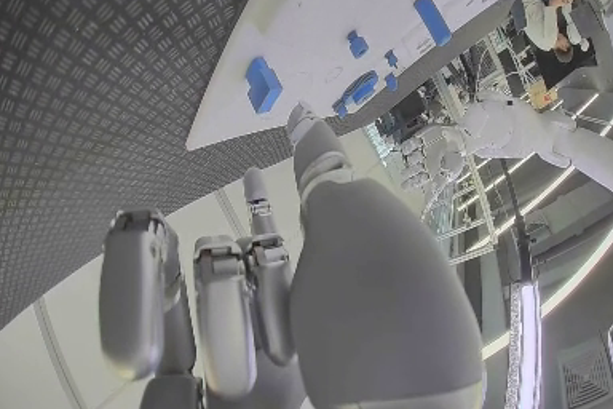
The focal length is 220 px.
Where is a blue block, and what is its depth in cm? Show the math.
Location: (265, 88)
Edges: (252, 63), (271, 107)
Apparent size = √((271 - 252)² + (107 - 63)²) = 48 px
Real size ≈ 2.8 cm
Distance = focal length · real size / apparent size = 220 · 2.8 / 48 = 12.8 cm
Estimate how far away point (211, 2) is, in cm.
7.9
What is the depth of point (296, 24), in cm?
11.4
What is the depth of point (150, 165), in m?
0.157
